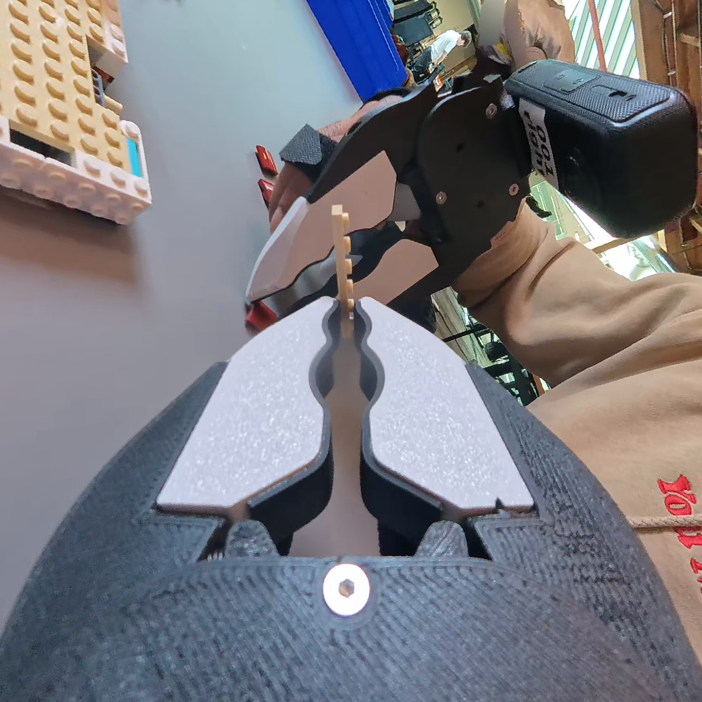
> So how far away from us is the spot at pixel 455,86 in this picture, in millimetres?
169 millimetres
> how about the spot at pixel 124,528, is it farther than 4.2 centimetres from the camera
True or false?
true
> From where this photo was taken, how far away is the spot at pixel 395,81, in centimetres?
66.2 centimetres
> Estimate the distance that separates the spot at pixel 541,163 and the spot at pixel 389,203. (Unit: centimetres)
7.0 centimetres
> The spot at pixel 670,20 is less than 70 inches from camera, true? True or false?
false
